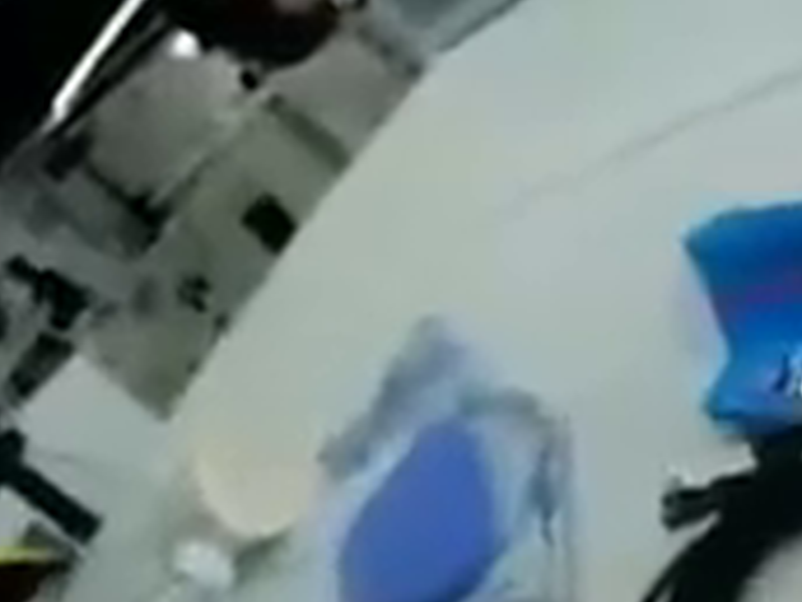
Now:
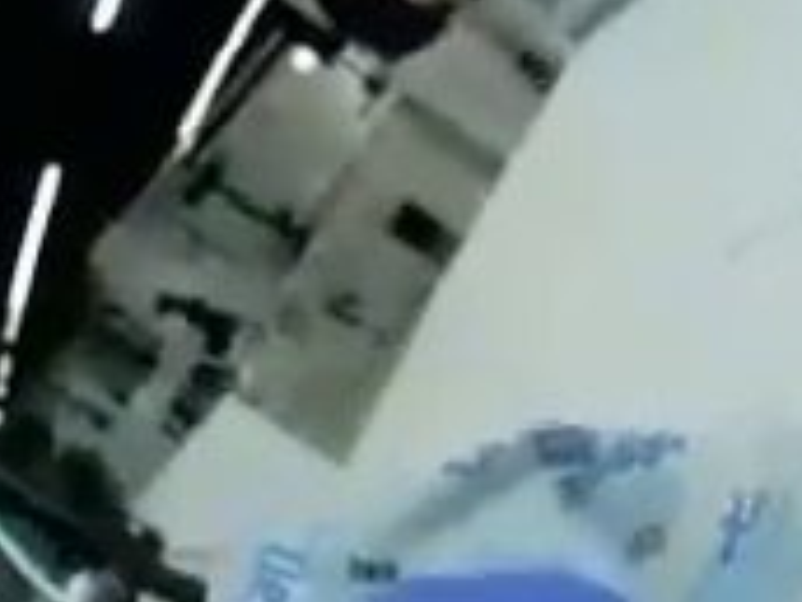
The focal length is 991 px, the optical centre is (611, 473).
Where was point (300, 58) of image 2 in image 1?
[181, 44]
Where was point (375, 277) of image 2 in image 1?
[224, 265]
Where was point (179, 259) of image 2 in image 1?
[36, 228]
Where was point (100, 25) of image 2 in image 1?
out of view
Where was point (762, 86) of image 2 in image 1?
[556, 98]
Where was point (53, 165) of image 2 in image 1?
out of view
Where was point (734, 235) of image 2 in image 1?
[507, 203]
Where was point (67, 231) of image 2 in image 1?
out of view
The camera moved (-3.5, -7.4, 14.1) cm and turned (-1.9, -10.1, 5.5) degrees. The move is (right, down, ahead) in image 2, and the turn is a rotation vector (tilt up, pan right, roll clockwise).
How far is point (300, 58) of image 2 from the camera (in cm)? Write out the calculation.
Match in image 1: (181, 44)
Lens distortion: too large to triangulate
Estimated depth ≈ 434.6 cm
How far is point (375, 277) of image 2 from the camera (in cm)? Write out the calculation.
Match in image 1: (224, 265)
Lens distortion: too large to triangulate
Estimated depth ≈ 451.4 cm
